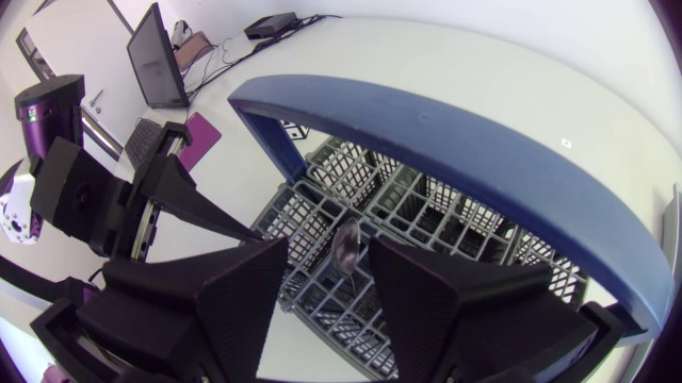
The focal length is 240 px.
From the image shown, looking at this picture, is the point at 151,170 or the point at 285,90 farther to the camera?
the point at 151,170

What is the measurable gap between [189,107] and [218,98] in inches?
6.29

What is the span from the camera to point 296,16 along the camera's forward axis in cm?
75.8

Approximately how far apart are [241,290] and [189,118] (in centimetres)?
71.3

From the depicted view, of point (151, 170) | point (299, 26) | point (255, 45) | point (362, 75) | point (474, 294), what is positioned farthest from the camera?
point (255, 45)

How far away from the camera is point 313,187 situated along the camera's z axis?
16.8 centimetres

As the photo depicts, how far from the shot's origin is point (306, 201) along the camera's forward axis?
0.555ft

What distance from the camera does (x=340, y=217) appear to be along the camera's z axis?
0.488 feet

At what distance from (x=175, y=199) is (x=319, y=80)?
108 millimetres

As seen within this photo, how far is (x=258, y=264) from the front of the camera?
0.082 metres

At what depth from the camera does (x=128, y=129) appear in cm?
133.3

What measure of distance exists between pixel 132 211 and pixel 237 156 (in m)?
0.325

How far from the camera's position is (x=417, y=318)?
65 millimetres

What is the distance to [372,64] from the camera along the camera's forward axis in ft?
1.482

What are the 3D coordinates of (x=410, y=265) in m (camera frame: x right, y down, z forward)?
(0.026, 0.028, 0.072)

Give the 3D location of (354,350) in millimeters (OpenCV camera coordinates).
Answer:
(13, 93, 108)

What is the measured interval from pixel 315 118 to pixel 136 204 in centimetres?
13.2

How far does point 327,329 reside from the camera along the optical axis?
0.388ft

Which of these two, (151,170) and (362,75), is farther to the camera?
(362,75)

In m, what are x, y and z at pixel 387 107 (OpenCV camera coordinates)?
(0.013, -0.016, 0.053)

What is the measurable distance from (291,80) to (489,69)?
0.436 meters

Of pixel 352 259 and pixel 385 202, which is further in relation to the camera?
pixel 385 202

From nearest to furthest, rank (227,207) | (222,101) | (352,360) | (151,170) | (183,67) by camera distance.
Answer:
(352,360)
(151,170)
(227,207)
(222,101)
(183,67)
